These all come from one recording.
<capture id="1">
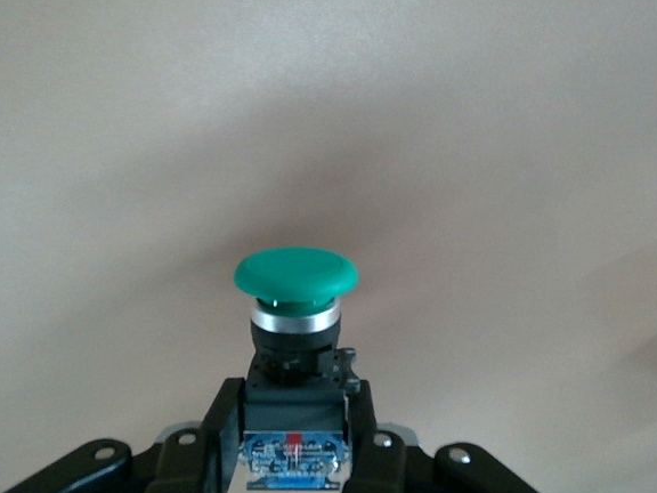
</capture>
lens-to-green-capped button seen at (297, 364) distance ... 14.0 cm
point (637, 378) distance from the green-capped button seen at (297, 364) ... 36.0 cm
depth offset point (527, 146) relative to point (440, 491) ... 19.2 cm
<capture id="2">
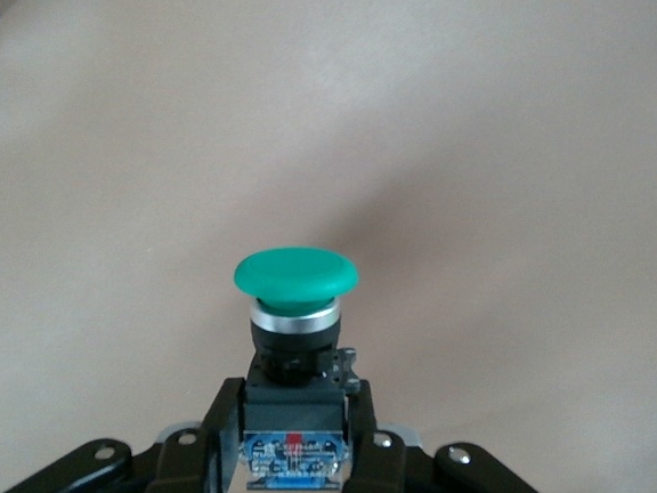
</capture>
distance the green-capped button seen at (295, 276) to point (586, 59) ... 36.0 cm
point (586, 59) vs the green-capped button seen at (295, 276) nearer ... The green-capped button seen at (295, 276)
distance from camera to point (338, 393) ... 13.9 cm
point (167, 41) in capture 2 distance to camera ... 38.3 cm
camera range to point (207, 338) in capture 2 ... 46.3 cm
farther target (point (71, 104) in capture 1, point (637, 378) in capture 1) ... Point (637, 378) in capture 1
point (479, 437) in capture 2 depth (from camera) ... 47.6 cm
